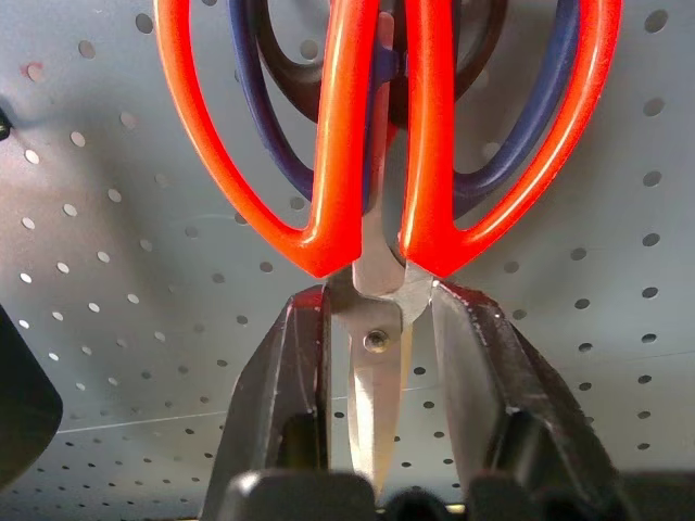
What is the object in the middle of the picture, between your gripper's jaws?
It is a pair of scissors with bright orange-red handles.
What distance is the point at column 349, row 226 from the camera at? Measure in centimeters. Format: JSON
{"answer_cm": 8.9}
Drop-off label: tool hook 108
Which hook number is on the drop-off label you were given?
The label says tool hook 108.
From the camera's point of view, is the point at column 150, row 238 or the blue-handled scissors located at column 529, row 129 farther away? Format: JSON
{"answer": "point at column 150, row 238"}
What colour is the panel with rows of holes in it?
The panel is grey.
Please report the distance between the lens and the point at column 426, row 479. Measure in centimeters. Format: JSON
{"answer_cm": 25.3}
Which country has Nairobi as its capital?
Nairobi is the capital of Kenya.
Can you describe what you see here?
I see my dark gripper jaws around a pair of orange-red-handled scissors, with darker handles behind them and a grey perforated panel in the background.
